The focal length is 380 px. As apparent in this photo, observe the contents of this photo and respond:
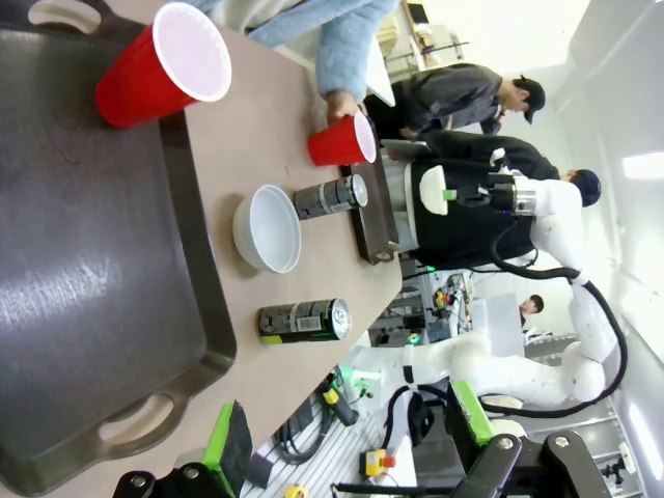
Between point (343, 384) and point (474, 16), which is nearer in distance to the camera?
point (343, 384)

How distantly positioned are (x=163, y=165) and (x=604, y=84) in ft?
13.727

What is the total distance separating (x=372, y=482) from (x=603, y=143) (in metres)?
4.054

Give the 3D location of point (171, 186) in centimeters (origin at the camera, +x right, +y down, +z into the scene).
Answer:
(-16.2, -7.6, 37.4)

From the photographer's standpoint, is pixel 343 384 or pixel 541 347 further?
pixel 541 347

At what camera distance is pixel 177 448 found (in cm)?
33.4

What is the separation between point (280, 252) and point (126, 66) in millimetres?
314

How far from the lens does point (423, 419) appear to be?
2413 millimetres

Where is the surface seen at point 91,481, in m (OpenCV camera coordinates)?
(-0.200, 0.193, 0.238)

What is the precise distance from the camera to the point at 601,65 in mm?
2678

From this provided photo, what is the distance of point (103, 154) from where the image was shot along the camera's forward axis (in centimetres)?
30.2

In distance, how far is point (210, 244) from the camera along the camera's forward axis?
1.259 feet

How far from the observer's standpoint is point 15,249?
0.217m

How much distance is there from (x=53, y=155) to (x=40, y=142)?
17mm

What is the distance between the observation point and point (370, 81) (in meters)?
1.305

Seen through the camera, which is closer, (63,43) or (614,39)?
(63,43)

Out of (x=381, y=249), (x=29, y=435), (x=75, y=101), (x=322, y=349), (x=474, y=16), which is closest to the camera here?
(x=29, y=435)

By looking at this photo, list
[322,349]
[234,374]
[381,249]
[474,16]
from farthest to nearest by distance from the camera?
[474,16], [381,249], [322,349], [234,374]

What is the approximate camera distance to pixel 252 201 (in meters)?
0.429

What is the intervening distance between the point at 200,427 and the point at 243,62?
0.521 m

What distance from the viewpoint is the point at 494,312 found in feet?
8.336

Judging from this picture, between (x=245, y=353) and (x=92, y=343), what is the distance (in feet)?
0.691

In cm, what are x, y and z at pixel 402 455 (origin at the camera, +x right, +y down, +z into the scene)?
(28.7, 72.9, 123.1)
